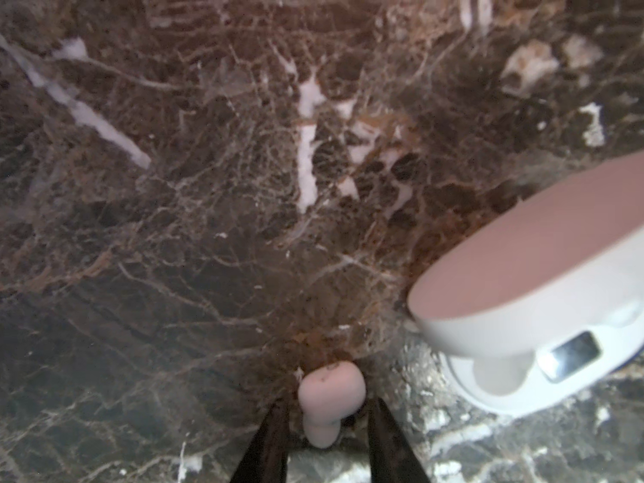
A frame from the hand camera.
**Identify whether the white charging case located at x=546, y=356 is left or right of the gripper in the image.**
right

**Give the vertical distance between the gripper's pointing direction and the white charging case in the hand-mounted camera view. Answer in metres. Use signs: + is up.**
+0.029

**From where the fingers are now, what move reaches the white earbud? Give all three directions. Answer in metres. Count right and up and forward as positive.**
(+0.003, +0.006, +0.002)

